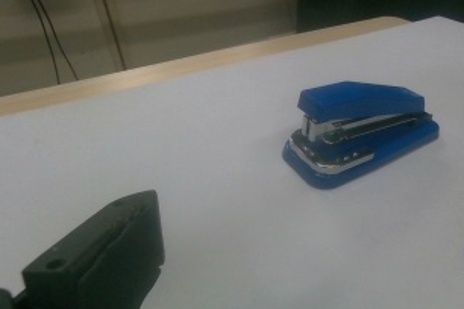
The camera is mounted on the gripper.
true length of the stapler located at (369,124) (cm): 11.6
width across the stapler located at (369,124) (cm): 6.9
